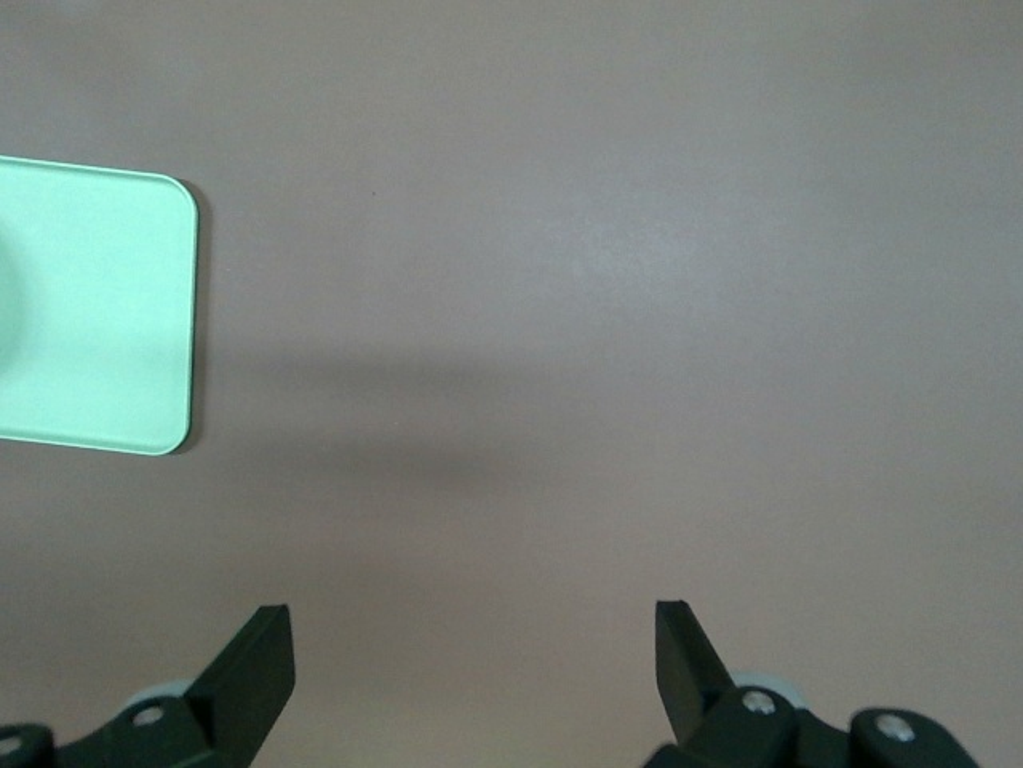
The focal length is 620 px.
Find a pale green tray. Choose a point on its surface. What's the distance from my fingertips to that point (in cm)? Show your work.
Where the fingertips would meet: at (474, 611), depth ~ 16.4 cm
Pale green tray: at (98, 240), depth ~ 57.7 cm
Forward = object depth - fingertip depth = 57.7 - 16.4 = 41.3 cm
Right of the fingertips ~ -38.2 cm
Down from the fingertips ~ -19.7 cm
Total distance = sqrt(forward**2 + right**2 + down**2) = sqrt(41.3**2 + (-38.2)**2 + (-19.7)**2) = 59.6 cm
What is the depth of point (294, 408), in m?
0.60
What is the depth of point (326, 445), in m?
0.60
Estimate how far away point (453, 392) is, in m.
0.59
